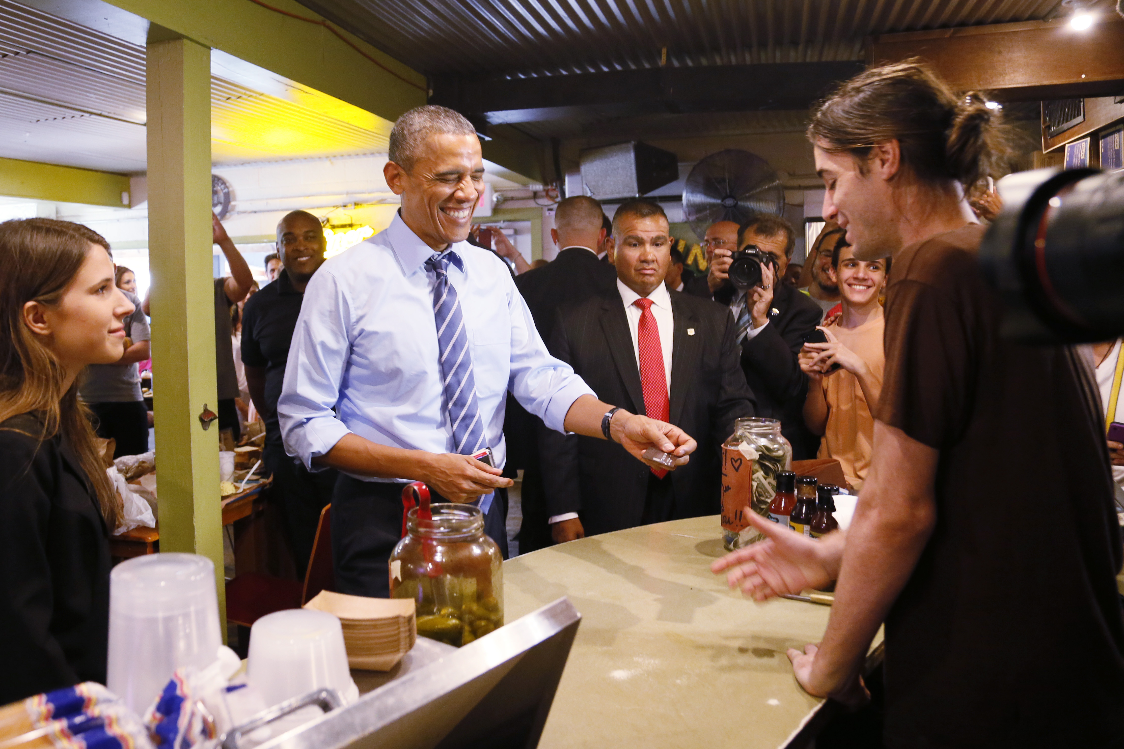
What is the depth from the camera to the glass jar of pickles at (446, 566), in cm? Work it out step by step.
Edges: (454, 502), (454, 645)
Actual span parallel to the image plane ≈ 20.9 cm
Span in pixels = 645 - 502 = 143 px
Focal length ≈ 750 px
Depth = focal length × actual span / span in pixels = 750 × 20.9 / 143 = 109.6 cm
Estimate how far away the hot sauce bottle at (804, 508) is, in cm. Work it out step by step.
Edges: (810, 476), (799, 532)
Actual span parallel to the image plane ≈ 12.2 cm
Span in pixels = √((810 - 799)² + (532 - 476)²) = 57 px
Depth = focal length × actual span / span in pixels = 750 × 12.2 / 57 = 160.5 cm
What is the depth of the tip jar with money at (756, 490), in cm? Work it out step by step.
Edges: (752, 417), (752, 543)
Actual span parallel to the image plane ≈ 28.9 cm
Span in pixels = 543 - 417 = 126 px
Depth = focal length × actual span / span in pixels = 750 × 28.9 / 126 = 172.0 cm
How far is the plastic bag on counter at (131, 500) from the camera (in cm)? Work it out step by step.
Edges: (113, 466), (120, 534)
Actual span parallel to the image plane ≈ 25.5 cm
Span in pixels = √((120 - 113)² + (534 - 466)²) = 68 px
Depth = focal length × actual span / span in pixels = 750 × 25.5 / 68 = 281.2 cm
